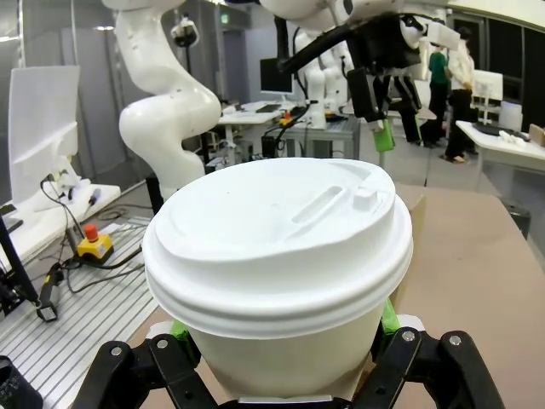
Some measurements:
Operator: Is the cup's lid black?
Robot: No, it's white.
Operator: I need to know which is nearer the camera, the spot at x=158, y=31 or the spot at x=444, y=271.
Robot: The spot at x=444, y=271
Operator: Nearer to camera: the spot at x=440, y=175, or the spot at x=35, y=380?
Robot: The spot at x=35, y=380
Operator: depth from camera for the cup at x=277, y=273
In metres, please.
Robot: 0.071 m
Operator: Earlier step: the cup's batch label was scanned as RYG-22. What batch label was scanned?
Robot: RYG-22
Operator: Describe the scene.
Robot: A gripper with black fingers holds a white lidded paper cup over a brown surface in a lab-like room. White robot arms stand behind it, with a red and yellow button and cables on the left. Desks, a monitor and people are visible in the background.
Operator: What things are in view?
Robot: A white lidded cup, black gripper fingers with green tips, white robot arms, tables, monitors, a red and yellow button, cables and people in the background.
